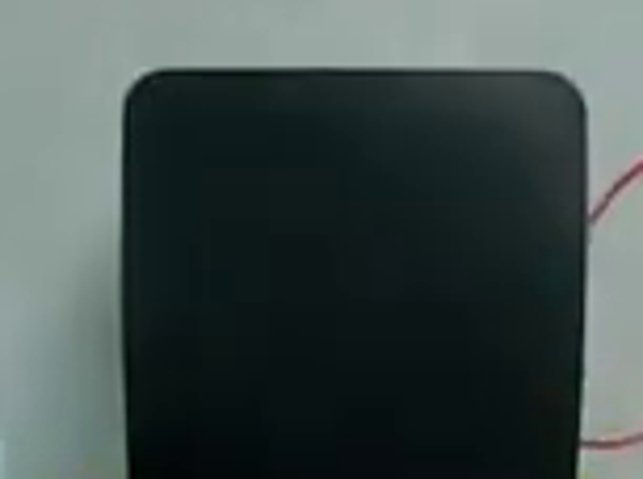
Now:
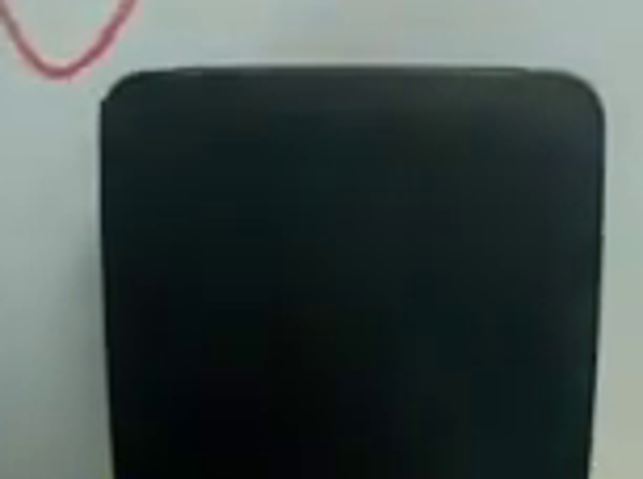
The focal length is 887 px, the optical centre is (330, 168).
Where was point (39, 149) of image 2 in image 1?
out of view
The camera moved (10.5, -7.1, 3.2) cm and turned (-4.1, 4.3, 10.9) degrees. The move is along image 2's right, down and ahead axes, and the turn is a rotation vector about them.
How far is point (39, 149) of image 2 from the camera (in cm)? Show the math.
Same point in image 1: out of view, so can't triangulate
Estimated depth ≈ 12.3 cm
